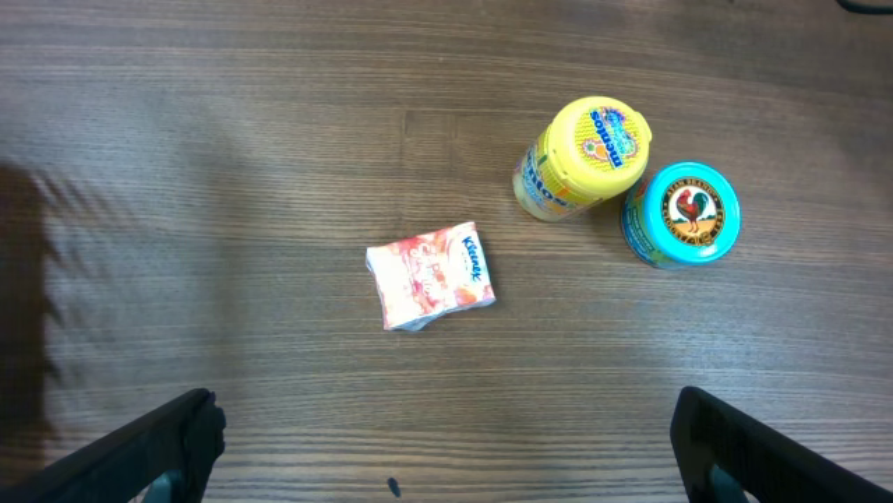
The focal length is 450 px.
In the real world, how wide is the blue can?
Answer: About 0.080 meters.
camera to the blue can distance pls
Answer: About 0.310 meters.
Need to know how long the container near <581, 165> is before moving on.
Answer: About 0.092 meters.
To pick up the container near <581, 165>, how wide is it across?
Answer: About 0.052 meters.
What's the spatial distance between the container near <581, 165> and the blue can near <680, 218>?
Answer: About 0.116 meters.
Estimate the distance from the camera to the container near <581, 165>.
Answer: About 0.240 meters.
